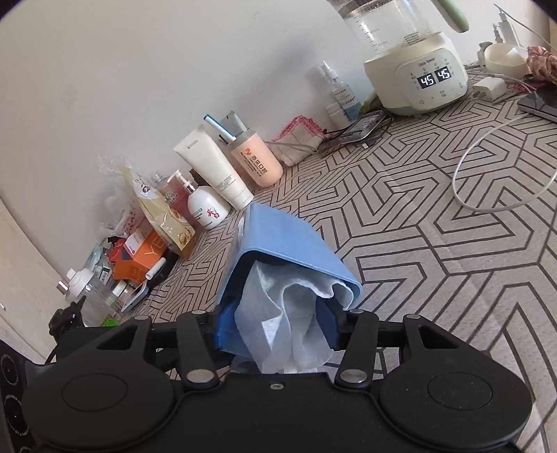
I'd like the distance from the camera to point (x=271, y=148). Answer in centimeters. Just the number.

51.4

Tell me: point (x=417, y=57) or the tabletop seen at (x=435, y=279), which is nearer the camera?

tabletop seen at (x=435, y=279)

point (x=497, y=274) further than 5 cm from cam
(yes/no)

yes

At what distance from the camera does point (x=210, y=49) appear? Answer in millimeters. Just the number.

432

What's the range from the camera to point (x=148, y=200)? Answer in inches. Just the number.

17.5

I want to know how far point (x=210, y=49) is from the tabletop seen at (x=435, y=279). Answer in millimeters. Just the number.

581

